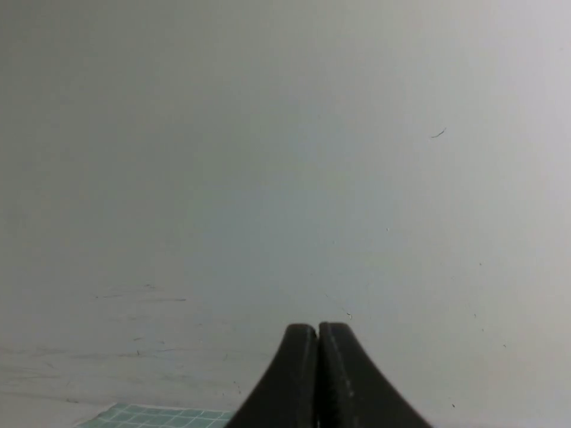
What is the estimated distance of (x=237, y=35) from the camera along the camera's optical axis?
858 millimetres

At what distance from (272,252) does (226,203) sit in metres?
0.112

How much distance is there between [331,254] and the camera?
844 mm

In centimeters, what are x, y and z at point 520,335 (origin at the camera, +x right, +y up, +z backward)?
(33.8, -17.5, -76.9)

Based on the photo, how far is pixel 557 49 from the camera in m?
0.728

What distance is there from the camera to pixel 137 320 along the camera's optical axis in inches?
38.05

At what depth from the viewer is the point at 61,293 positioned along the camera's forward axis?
1009 millimetres

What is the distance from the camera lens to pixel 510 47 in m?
0.744

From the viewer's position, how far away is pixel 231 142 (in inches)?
34.42

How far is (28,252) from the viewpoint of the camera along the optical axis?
1.020 m

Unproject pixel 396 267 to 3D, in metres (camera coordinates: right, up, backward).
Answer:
(0.169, -0.082, -0.815)

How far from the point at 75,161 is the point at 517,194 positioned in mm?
730

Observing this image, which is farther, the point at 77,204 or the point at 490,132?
the point at 77,204

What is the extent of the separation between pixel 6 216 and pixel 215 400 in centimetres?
52.0

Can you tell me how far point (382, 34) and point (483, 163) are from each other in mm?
239

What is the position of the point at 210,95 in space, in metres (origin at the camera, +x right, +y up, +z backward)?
(-0.120, 0.191, -0.878)

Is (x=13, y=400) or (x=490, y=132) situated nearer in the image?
(x=490, y=132)

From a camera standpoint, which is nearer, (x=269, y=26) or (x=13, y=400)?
(x=269, y=26)

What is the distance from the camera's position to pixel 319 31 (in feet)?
2.687

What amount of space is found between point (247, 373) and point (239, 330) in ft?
0.241

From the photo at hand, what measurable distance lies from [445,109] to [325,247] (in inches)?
10.76
